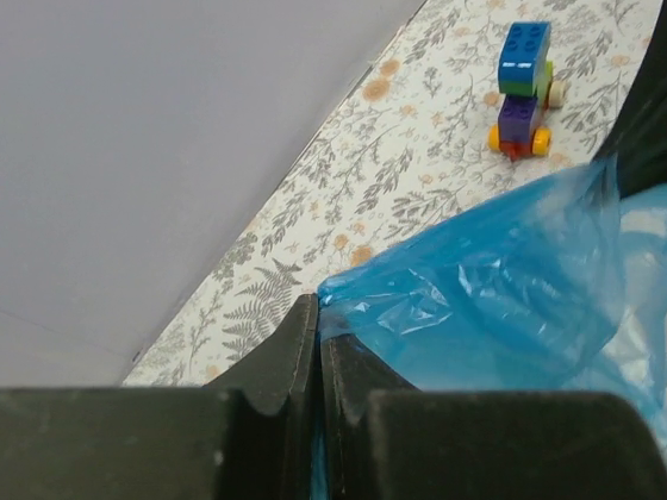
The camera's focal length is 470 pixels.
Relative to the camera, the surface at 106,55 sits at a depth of 18 inches.
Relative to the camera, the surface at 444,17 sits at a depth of 26 inches.
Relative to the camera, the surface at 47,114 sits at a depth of 17 inches.
